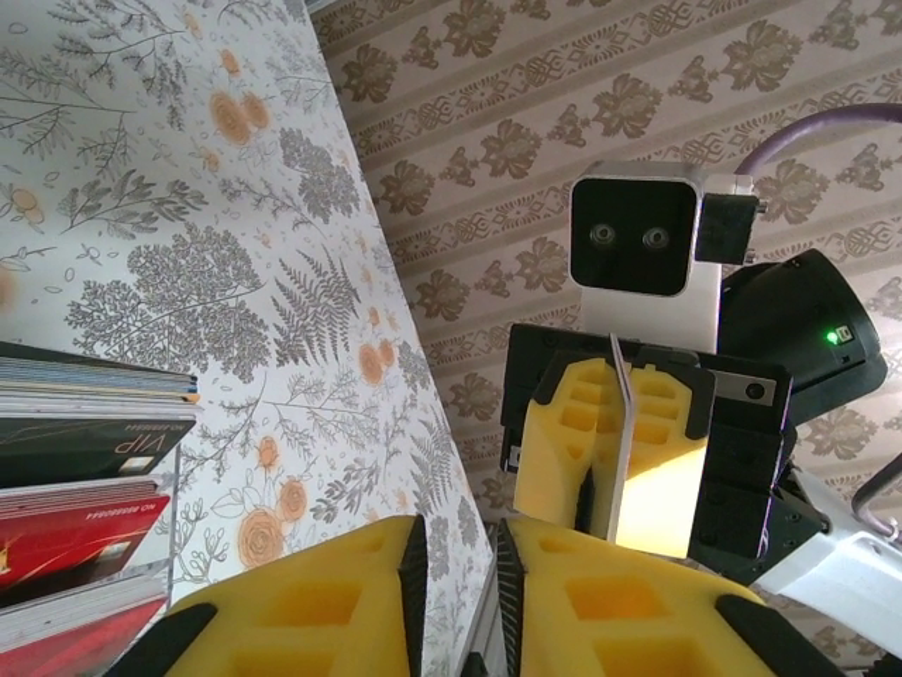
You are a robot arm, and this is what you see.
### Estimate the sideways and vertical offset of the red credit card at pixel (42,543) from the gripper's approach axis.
Left: 14 cm, down: 7 cm.

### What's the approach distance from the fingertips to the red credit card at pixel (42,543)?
6 cm.

